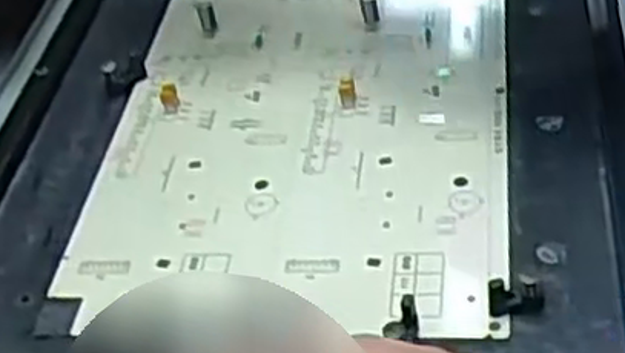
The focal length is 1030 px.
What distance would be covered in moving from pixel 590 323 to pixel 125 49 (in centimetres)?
25.3

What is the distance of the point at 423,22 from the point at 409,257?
0.153 meters

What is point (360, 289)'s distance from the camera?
37.8 cm

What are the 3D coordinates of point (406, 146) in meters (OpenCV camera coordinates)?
(0.039, -0.013, 0.434)

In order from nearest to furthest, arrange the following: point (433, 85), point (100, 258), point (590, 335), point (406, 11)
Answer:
point (590, 335)
point (100, 258)
point (433, 85)
point (406, 11)

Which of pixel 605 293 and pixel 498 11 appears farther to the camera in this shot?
pixel 498 11

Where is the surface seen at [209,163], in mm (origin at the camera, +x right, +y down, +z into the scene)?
(-43, -6, 440)

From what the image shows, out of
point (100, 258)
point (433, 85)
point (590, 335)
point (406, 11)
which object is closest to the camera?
point (590, 335)

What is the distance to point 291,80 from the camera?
476mm

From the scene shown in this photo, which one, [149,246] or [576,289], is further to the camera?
[149,246]

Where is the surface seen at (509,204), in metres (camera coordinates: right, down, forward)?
(0.077, 0.011, 0.401)

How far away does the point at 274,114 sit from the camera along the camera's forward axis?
1.506 ft

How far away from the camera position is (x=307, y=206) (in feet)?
1.361

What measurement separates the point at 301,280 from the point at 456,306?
0.059m

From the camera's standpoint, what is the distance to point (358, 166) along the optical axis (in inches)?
16.82

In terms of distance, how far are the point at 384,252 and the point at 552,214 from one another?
0.067 meters

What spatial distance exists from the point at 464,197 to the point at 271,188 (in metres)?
0.079

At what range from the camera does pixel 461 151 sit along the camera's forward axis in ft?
1.391

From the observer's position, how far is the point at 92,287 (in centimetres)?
39.7

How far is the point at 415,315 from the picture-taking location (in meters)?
0.356

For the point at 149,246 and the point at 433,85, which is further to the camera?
the point at 433,85

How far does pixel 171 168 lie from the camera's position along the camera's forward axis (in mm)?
443
